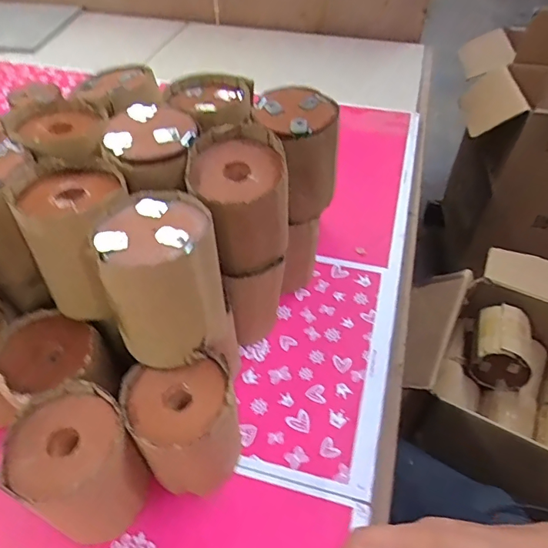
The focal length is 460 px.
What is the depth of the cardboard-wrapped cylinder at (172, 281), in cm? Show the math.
Edge pixels: (143, 191), (177, 367)
Real size ≈ 13.9 cm
Size in the image = sqrt((177 - 143)^2 + (367 - 191)^2) = 179 px
Depth = focal length * real size / size in the image = 460 * 13.9 / 179 = 35.7 cm
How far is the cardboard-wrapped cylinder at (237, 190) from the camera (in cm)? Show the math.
Edge pixels: (229, 124), (250, 276)
Real size ≈ 13.6 cm
Size in the image = sqrt((250 - 229)^2 + (276 - 124)^2) = 153 px
Depth = focal length * real size / size in the image = 460 * 13.6 / 153 = 40.9 cm
